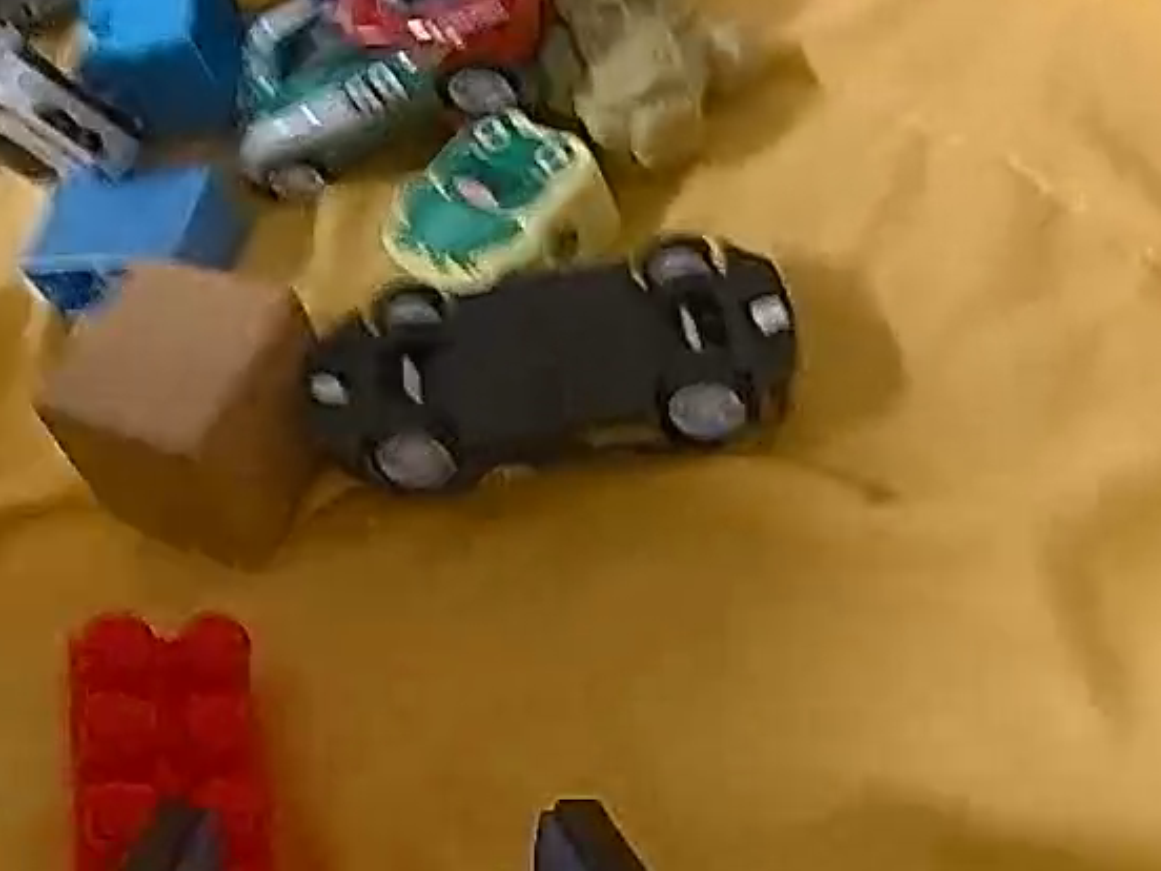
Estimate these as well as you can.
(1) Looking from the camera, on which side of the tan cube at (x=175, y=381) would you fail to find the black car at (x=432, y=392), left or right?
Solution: left
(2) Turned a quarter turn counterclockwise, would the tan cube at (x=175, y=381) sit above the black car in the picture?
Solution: no
